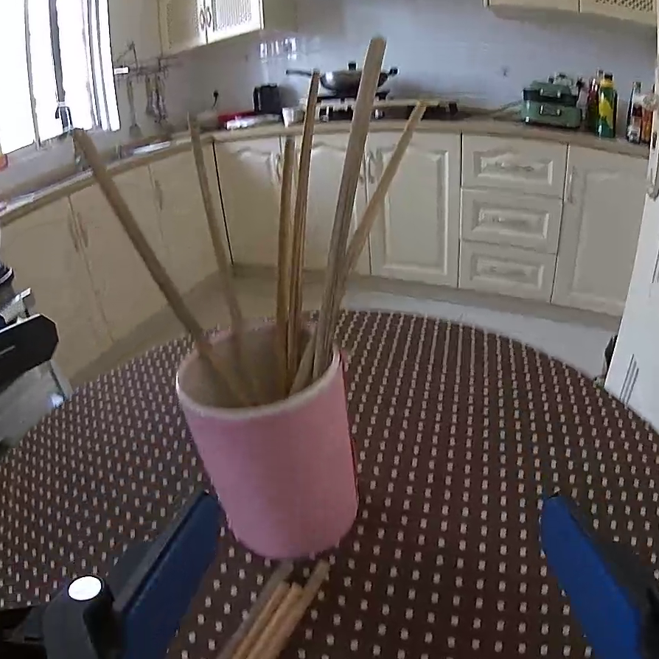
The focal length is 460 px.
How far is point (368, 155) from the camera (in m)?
1.493
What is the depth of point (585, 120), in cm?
133.3
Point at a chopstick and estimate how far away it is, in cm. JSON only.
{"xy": [219, 371], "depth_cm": 19.8}
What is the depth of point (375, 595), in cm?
19.7
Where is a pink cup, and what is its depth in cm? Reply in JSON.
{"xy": [280, 464], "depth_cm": 17.7}
